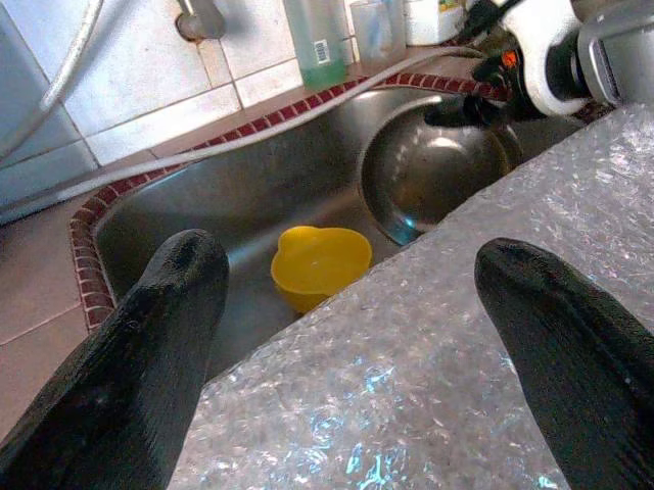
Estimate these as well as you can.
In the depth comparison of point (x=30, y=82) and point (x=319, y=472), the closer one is point (x=319, y=472).
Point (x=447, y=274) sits 17 centimeters from the camera.
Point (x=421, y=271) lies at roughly 18 centimeters from the camera.
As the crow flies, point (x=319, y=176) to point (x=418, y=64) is 19 centimeters.
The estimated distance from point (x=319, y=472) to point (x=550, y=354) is 8 centimeters.
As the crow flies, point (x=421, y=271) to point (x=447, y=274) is 1 centimeter.
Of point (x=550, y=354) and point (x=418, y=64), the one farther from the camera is point (x=418, y=64).
